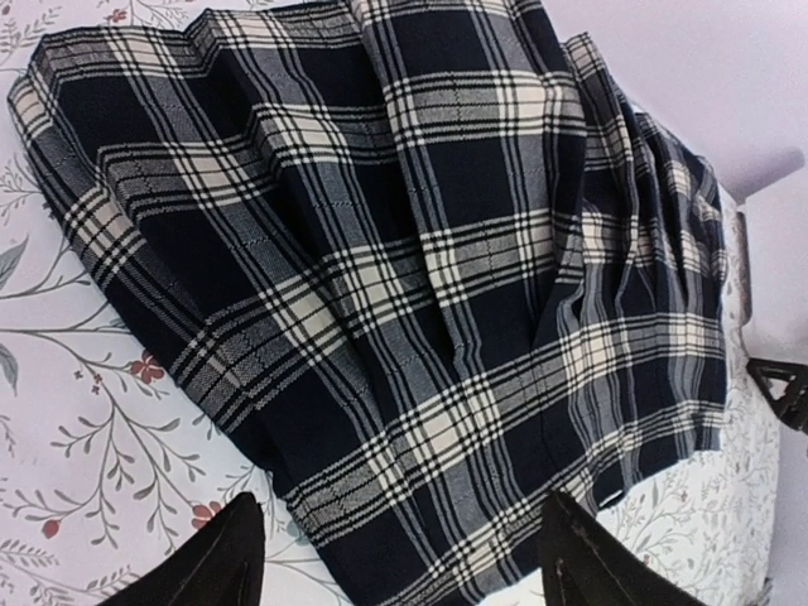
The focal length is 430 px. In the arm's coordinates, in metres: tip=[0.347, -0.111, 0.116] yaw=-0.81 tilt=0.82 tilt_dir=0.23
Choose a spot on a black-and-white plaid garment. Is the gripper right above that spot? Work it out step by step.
Black-and-white plaid garment: at (394, 227)
Going straight down, the gripper lands at: (302, 464)
Error right in the picture ≈ 0.046 m
Error up in the picture ≈ 0.116 m
Picture right, in the arm's axes = (cos(yaw), sin(yaw)) = (cos(-0.81), sin(-0.81)) = (0.689, -0.724)
Picture up, in the arm's axes = (-sin(yaw), cos(yaw)) = (0.724, 0.689)
Move = error right · picture right + error up · picture up = 0.046 · (0.689, -0.724) + 0.116 · (0.724, 0.689) = (0.116, 0.047) m
New position = tip + move = (0.347, -0.111) + (0.116, 0.047) = (0.463, -0.064) m
Length of the move = √(0.116² + 0.047²) = 0.125 m
Lined up (within 0.02 m)? 0.125 ≥ 0.02, so no
